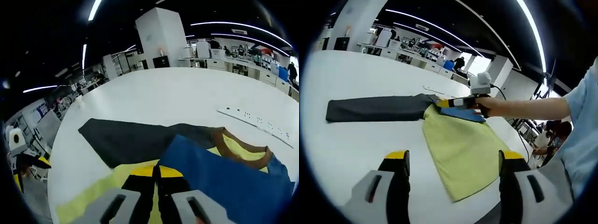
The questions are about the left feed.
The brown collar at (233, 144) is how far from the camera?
13.1 centimeters
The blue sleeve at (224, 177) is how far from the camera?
9.7 centimeters
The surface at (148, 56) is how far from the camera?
251.4 centimeters
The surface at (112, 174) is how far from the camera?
13.8 centimeters
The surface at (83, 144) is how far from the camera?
23.8 centimeters
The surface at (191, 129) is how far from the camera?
19.0 centimeters
